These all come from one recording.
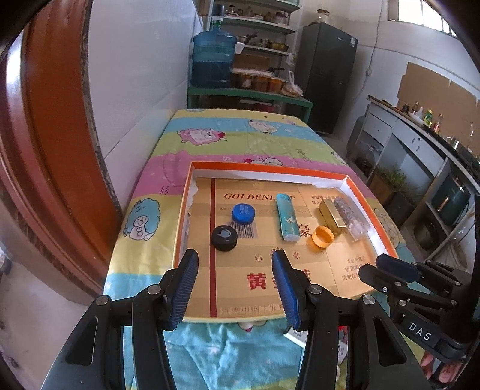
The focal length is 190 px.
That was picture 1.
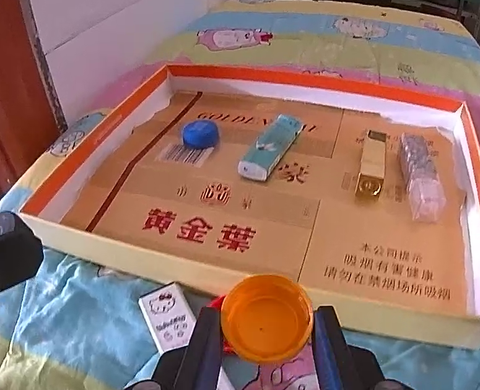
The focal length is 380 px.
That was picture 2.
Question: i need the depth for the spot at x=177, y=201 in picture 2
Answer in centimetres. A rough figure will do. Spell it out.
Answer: Twenty-seven centimetres

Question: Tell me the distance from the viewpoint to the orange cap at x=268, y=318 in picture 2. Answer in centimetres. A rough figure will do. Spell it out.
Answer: Twelve centimetres

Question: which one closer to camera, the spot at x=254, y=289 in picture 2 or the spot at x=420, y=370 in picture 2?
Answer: The spot at x=254, y=289 in picture 2

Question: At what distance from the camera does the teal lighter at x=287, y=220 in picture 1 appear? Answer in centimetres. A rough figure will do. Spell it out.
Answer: Twenty-four centimetres

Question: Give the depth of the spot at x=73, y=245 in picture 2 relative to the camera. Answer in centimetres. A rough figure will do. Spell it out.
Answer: Twenty-three centimetres

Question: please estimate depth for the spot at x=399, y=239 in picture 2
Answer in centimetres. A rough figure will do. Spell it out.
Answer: Twenty-three centimetres

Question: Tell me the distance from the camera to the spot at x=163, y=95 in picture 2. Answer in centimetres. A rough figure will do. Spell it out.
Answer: Thirty-eight centimetres

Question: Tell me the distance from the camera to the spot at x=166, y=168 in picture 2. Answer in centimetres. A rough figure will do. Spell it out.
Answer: Twenty-nine centimetres

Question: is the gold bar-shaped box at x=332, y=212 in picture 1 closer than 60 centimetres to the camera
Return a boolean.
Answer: True

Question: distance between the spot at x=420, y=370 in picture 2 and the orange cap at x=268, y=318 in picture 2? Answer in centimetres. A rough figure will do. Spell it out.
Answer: Eleven centimetres

